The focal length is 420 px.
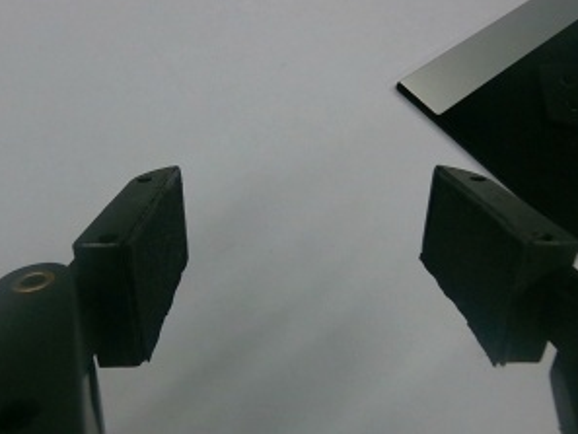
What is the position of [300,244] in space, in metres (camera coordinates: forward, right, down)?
(0.188, 0.005, 0.012)

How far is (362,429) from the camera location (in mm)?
156

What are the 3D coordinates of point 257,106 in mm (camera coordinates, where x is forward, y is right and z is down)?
(222, -16, -58)

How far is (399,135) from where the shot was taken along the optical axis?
0.718ft

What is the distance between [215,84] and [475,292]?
0.181 m

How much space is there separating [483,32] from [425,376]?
209 mm

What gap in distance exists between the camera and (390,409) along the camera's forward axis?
160 mm

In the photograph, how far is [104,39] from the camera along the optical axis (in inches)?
9.33

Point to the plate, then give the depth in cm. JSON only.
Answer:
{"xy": [577, 129], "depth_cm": 22.5}

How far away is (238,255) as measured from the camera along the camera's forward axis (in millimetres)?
184

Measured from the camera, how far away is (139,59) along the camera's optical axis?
232 millimetres

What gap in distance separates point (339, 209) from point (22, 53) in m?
0.194

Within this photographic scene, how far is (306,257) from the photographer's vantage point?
186mm

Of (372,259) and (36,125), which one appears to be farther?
(36,125)

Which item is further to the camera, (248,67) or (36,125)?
(248,67)

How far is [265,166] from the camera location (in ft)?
0.673

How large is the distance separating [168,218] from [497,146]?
18.4 centimetres
